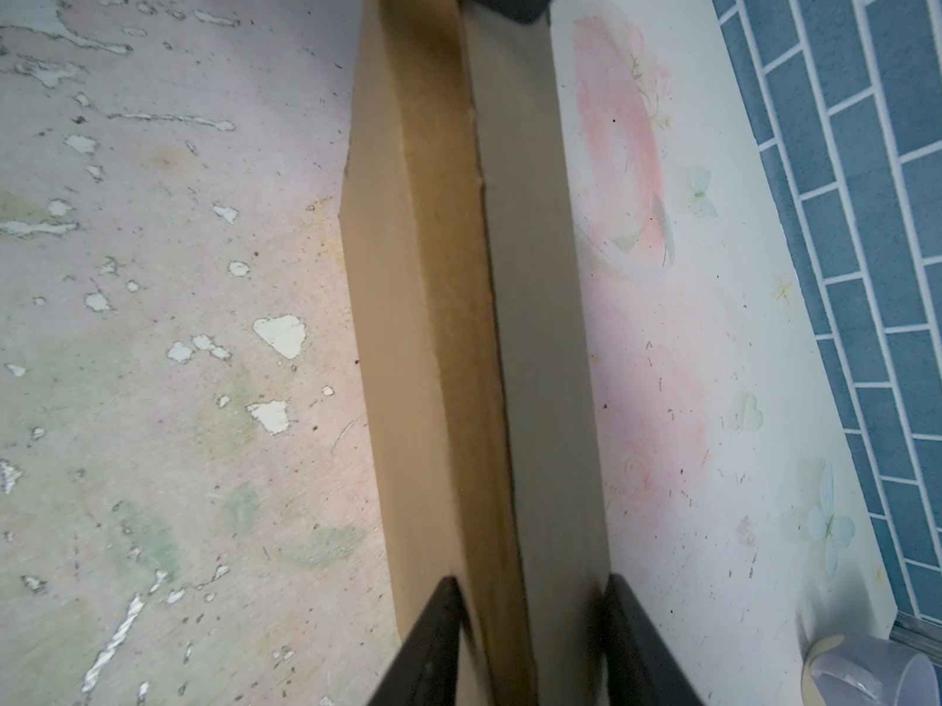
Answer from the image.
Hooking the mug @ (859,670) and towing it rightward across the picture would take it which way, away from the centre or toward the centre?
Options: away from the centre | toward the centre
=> away from the centre
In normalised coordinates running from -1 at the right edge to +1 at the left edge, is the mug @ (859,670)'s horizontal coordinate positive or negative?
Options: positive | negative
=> negative
